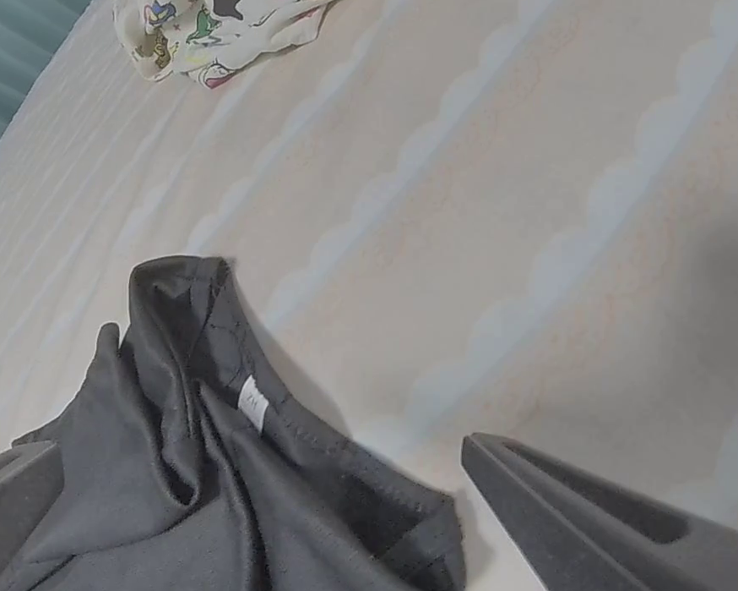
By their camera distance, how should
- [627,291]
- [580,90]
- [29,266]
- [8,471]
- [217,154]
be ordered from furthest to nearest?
[29,266]
[217,154]
[580,90]
[627,291]
[8,471]

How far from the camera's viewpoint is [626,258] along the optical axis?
0.13 metres

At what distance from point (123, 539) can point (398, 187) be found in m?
0.21

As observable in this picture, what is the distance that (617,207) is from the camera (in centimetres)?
13.7

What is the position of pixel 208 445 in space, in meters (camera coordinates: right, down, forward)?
(-0.065, 0.066, 0.175)

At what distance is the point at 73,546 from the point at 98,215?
0.27 meters

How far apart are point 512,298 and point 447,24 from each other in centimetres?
13.8

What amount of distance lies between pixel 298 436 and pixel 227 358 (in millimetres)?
58

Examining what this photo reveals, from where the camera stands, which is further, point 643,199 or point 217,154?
point 217,154

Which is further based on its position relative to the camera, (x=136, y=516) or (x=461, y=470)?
(x=136, y=516)

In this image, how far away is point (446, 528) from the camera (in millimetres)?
122

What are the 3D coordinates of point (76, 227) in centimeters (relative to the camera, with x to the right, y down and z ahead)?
(-27.7, -6.0, 35.2)

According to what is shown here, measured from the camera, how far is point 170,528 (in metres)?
0.17

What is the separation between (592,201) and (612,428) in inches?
2.76

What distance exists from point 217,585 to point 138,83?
1.498ft

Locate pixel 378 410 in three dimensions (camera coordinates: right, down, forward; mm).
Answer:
(4, 41, 160)

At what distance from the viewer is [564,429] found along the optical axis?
0.13 meters

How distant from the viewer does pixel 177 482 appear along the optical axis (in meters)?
0.18

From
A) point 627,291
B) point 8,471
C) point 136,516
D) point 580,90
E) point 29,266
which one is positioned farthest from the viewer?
point 29,266

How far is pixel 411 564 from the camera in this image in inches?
4.79

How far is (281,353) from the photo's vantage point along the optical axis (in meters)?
0.19

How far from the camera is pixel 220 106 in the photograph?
275mm

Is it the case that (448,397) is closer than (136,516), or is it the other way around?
(448,397)
